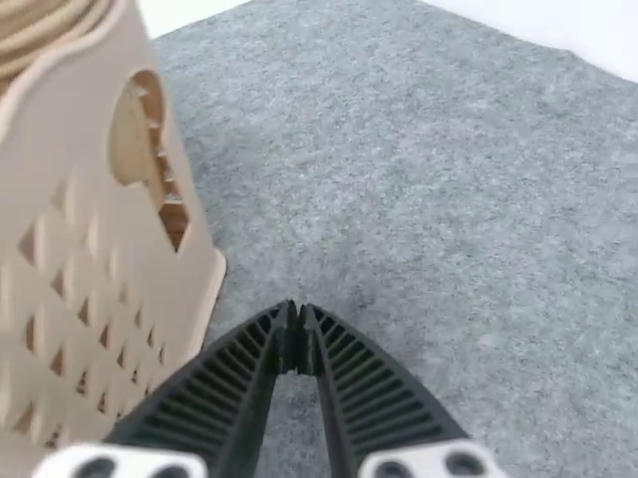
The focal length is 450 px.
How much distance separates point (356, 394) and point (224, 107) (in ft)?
1.046

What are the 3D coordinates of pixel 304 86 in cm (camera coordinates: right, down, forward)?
(-2.0, -12.9, 37.8)

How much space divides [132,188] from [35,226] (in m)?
0.048

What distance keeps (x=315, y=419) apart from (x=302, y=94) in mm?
262

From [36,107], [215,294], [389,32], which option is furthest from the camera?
[389,32]

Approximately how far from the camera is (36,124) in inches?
4.35

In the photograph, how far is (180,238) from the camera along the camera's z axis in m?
0.208

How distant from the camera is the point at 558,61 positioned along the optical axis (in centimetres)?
37.7

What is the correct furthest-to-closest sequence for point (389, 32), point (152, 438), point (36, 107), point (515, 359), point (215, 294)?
point (389, 32) > point (215, 294) > point (515, 359) > point (36, 107) > point (152, 438)

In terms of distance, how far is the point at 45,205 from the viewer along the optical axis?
11.7 centimetres

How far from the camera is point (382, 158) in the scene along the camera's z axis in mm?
313

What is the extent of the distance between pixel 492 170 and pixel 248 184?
0.164m

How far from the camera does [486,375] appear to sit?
0.213 meters

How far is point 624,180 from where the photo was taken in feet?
0.946

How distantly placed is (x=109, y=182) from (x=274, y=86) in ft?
0.860

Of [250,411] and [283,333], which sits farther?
[283,333]

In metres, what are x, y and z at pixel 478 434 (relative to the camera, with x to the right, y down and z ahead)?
(0.065, 0.085, 0.196)

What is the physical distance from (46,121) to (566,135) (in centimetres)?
31.8

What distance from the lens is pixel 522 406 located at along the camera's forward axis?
0.203 meters

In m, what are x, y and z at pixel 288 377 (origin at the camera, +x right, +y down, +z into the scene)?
(-0.019, 0.067, 0.217)

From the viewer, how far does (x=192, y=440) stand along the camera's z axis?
0.079 m

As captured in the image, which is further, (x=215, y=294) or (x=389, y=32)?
(x=389, y=32)

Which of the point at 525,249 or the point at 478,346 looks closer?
the point at 478,346
